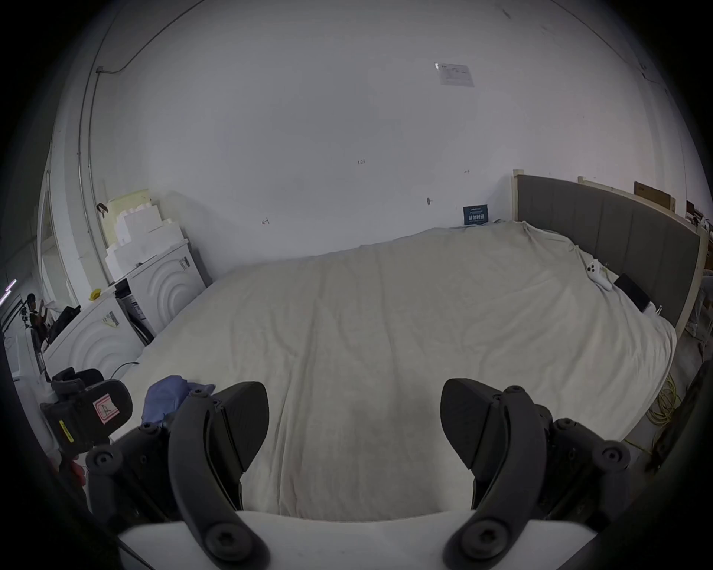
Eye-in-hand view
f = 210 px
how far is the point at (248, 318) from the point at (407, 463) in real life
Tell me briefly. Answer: I'd say 676mm.
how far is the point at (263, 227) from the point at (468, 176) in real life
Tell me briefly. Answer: I'd say 1301mm.
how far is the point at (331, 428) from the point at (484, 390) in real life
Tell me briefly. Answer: I'd say 337mm.
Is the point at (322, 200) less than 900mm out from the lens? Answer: No
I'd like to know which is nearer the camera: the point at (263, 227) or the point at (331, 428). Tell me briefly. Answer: The point at (331, 428) is closer to the camera.
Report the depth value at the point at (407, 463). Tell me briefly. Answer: The point at (407, 463) sits about 243mm away.
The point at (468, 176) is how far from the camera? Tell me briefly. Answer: I'd estimate 1042mm.
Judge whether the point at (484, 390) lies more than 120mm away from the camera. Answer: No
